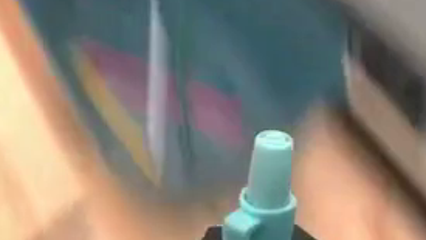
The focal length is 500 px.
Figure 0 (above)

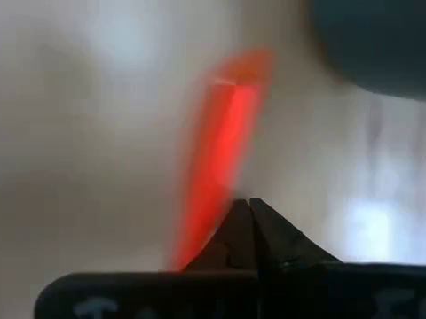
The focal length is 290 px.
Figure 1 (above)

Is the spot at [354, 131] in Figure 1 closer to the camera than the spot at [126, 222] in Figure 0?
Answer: Yes.
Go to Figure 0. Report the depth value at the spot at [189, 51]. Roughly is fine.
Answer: ~492 mm.
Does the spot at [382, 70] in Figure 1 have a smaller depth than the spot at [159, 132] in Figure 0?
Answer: Yes.
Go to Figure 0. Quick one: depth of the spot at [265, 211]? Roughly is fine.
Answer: ~83 mm.
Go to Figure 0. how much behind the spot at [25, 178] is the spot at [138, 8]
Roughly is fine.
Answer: ~96 mm.
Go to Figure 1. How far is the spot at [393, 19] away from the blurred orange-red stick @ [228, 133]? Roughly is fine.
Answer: ~62 mm.
